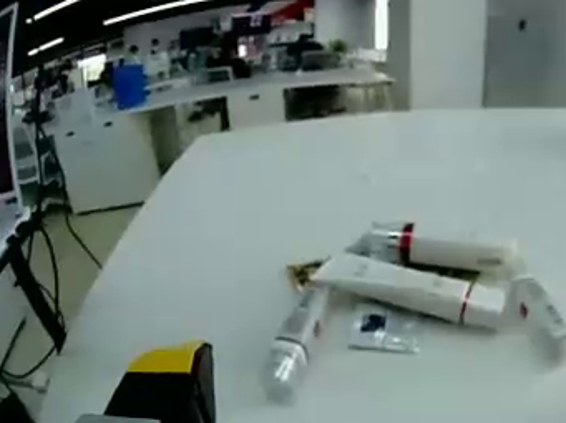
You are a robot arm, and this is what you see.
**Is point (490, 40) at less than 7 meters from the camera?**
yep

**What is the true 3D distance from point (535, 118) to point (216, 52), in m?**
3.32

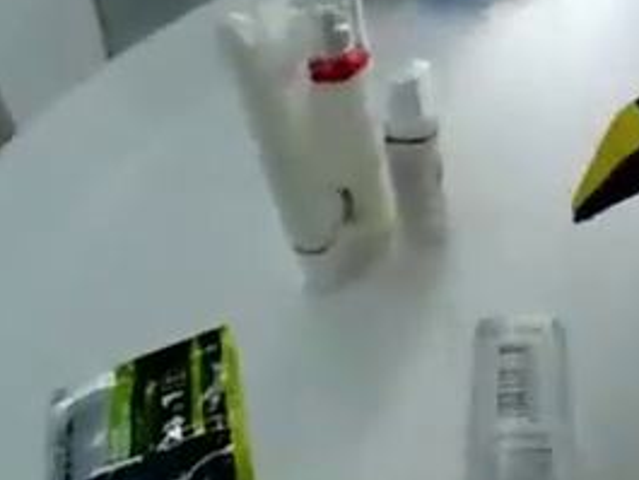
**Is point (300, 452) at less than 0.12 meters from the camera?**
nope

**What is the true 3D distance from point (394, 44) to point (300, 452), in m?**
0.55

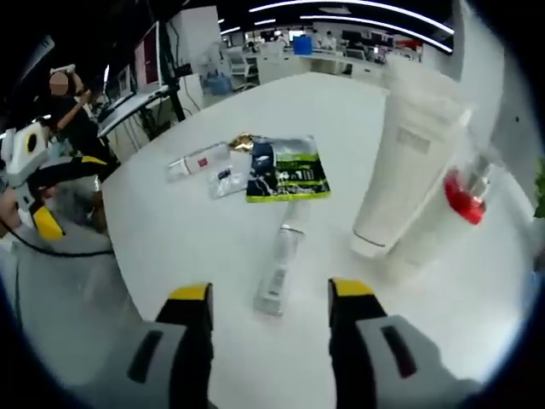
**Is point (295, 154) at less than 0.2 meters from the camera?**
nope

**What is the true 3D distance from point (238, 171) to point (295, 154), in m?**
0.10

